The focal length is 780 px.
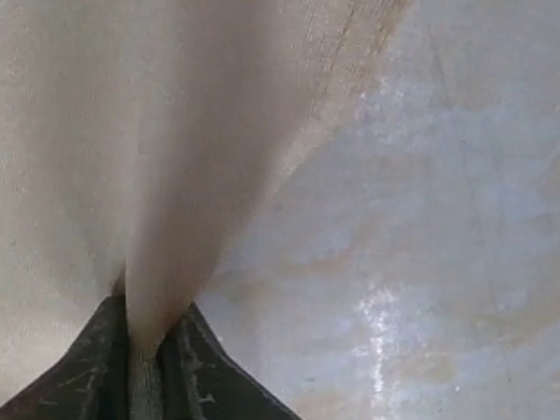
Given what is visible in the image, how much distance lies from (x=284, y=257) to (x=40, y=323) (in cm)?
4.9

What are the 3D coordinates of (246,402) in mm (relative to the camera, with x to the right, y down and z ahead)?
(-4, 23, 91)

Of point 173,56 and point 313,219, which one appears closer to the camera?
point 173,56

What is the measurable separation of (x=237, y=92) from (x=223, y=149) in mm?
11

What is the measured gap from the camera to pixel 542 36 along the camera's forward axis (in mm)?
126

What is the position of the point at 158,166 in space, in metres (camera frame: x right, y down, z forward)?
(-0.021, -0.007, 0.130)

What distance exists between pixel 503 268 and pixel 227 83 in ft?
0.213

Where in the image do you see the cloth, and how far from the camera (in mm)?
(196, 121), 126 mm

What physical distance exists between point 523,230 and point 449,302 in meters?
0.020

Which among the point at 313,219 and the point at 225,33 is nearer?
the point at 225,33

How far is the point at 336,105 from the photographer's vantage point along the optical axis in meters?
0.127

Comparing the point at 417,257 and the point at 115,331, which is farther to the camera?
the point at 417,257

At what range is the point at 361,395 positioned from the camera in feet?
0.551

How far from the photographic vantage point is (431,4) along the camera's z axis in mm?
120

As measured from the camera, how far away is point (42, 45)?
0.374 feet

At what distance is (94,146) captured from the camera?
0.412 feet

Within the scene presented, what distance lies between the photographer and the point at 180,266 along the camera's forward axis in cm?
14.2

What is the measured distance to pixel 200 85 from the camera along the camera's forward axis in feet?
0.402
